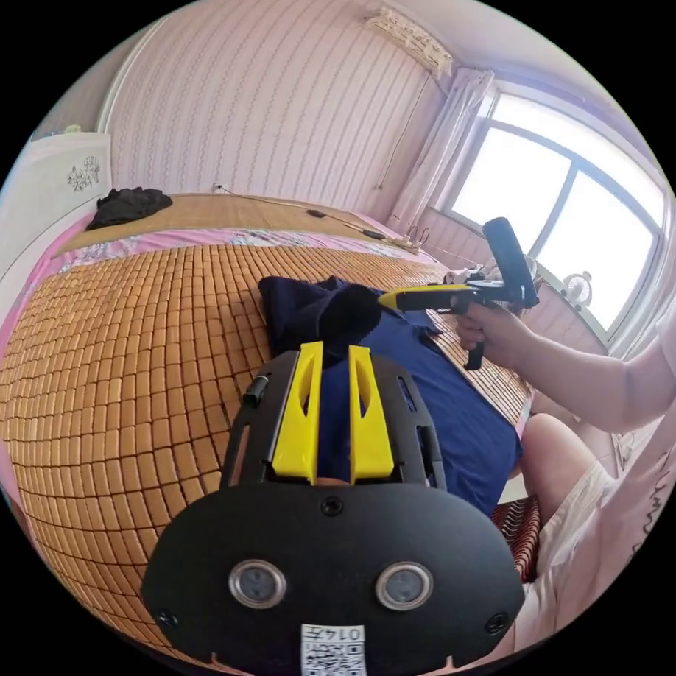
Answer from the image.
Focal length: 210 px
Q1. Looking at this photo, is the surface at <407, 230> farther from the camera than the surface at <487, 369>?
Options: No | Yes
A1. Yes

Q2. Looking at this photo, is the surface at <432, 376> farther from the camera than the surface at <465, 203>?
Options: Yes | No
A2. No

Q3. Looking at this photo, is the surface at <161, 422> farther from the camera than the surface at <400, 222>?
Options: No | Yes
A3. No

